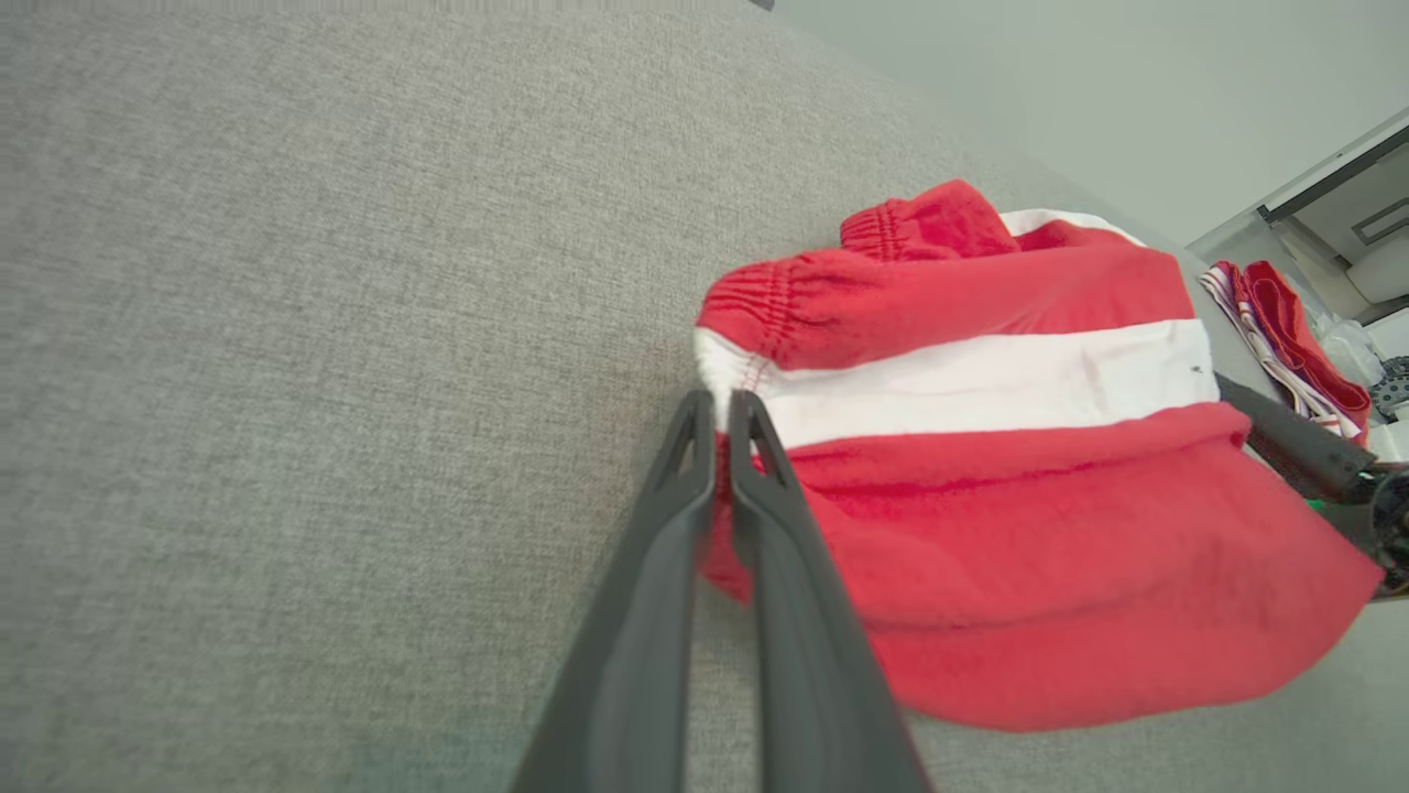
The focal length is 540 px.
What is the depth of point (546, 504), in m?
0.128
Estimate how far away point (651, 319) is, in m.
0.163
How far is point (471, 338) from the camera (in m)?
0.137
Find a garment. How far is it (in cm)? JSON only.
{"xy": [991, 462], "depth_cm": 15.5}
